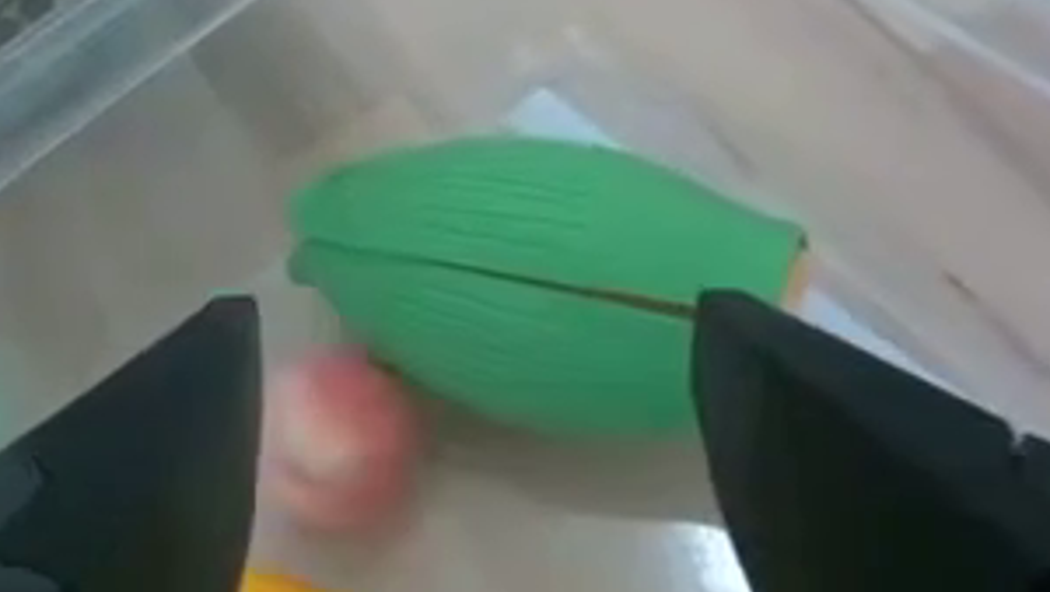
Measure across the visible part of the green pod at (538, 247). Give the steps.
Physical size: about 4.6 cm
Edge pixels: (470, 404), (584, 144)
Size in pixels = sqrt((584 - 470)^2 + (404 - 144)^2) = 284 px
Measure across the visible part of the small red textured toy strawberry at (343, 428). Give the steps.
Physical size: about 3.4 cm
Edge pixels: (343, 352), (343, 530)
Size in pixels = 530 - 352 = 178 px
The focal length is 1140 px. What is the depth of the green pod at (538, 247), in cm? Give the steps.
Distance = focal length * physical size / size in pixels = 1140 * 4.6 / 284 = 18.5 cm
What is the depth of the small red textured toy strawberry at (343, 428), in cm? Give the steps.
Distance = focal length * physical size / size in pixels = 1140 * 3.4 / 178 = 21.8 cm
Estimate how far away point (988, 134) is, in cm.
22.0
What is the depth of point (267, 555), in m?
0.203
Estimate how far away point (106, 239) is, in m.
0.253
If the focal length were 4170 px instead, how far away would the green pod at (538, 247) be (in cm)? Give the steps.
Distance = focal length * physical size / size in pixels = 4170 * 4.6 / 284 = 67.5 cm
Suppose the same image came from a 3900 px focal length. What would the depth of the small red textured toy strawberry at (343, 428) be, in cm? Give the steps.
Distance = focal length * physical size / size in pixels = 3900 * 3.4 / 178 = 74.5 cm
